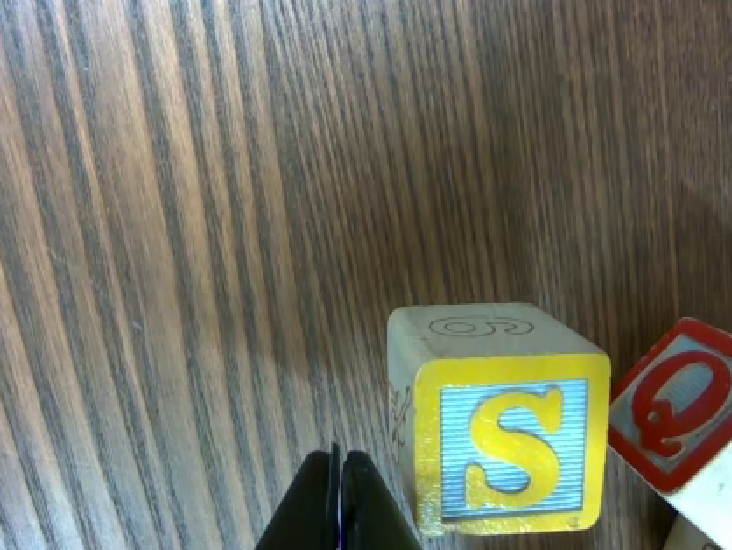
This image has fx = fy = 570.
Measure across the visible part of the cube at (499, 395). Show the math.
Actual size ~ 3.9 cm
Edge pixels: (495, 303), (505, 531)
Size in pixels = sqrt((505 - 495)**2 + (531 - 303)**2) = 228 px
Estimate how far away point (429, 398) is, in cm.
8.3
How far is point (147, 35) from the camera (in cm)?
9.9
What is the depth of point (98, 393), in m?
0.112
